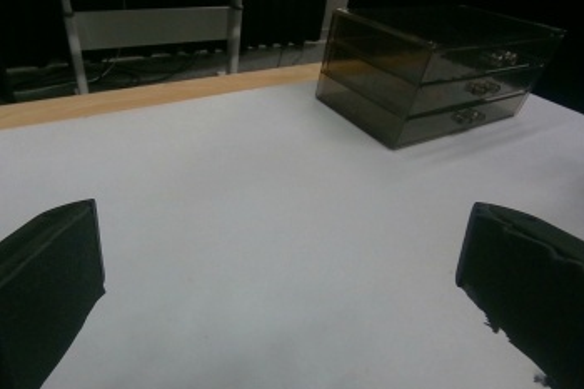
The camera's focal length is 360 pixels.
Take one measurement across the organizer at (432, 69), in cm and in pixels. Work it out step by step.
True size ~ 25.9 cm
Opposite edges: (319, 80), (540, 72)
Apparent size = sqrt((540 - 319)**2 + (80 - 72)**2) = 221 px
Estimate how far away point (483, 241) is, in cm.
8.0
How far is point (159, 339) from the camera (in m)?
0.196
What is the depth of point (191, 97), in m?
0.459
